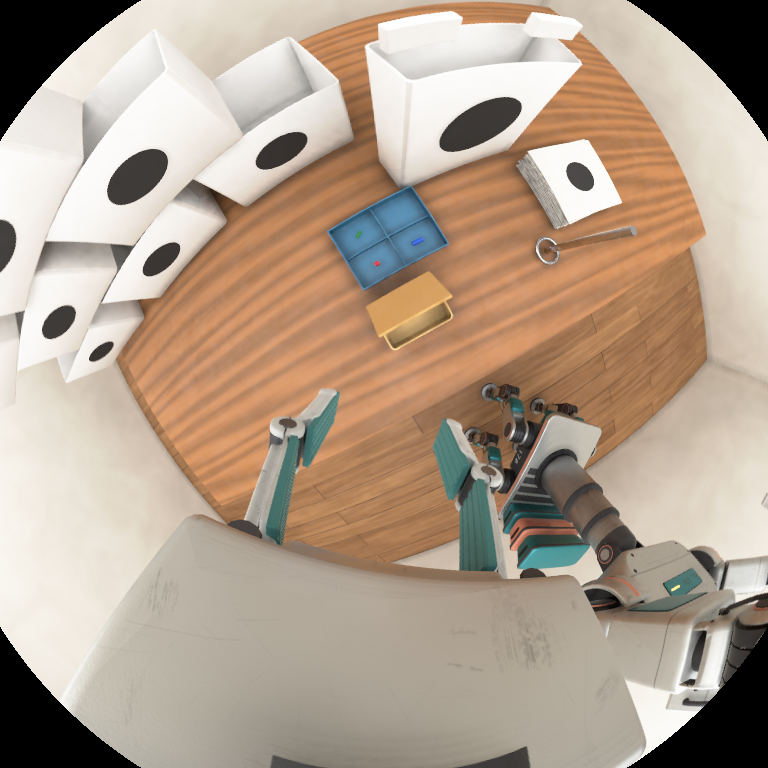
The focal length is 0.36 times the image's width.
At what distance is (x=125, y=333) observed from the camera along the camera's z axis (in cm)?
54.6

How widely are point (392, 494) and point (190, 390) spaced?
1.304m

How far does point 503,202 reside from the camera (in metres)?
0.477

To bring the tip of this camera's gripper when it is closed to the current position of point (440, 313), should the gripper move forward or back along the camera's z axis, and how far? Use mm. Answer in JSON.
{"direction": "forward", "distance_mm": 387}

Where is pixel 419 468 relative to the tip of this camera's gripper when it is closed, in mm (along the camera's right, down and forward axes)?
(203, 459, 1356)

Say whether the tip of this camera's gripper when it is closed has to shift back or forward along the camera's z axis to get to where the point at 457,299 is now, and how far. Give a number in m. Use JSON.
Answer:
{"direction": "forward", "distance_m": 0.379}

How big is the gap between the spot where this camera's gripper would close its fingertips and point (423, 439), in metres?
1.345

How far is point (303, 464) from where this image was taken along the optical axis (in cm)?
13.2

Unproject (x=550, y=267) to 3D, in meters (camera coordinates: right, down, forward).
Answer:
(0.386, -0.270, 0.514)

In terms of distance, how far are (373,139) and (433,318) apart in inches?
17.59

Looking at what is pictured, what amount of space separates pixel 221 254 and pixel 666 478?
2357mm

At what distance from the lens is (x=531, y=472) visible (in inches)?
34.59

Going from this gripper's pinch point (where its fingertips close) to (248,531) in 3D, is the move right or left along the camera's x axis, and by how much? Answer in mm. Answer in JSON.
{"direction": "left", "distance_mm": 32}

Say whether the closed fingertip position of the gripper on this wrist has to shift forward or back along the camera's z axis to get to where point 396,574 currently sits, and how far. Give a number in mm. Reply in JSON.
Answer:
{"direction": "back", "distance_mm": 125}

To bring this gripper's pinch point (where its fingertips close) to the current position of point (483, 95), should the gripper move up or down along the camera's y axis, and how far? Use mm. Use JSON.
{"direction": "up", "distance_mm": 417}

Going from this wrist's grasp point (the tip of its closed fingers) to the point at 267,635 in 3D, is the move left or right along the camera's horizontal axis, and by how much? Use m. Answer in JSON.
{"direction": "left", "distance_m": 0.019}

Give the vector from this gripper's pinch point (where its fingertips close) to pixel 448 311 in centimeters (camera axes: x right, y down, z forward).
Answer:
(12.7, -17.5, 35.5)

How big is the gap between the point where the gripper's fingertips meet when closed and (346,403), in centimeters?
46.5

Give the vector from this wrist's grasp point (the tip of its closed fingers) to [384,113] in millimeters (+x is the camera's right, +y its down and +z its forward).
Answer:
(-1, -421, 88)

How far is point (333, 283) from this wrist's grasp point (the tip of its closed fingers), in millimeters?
463
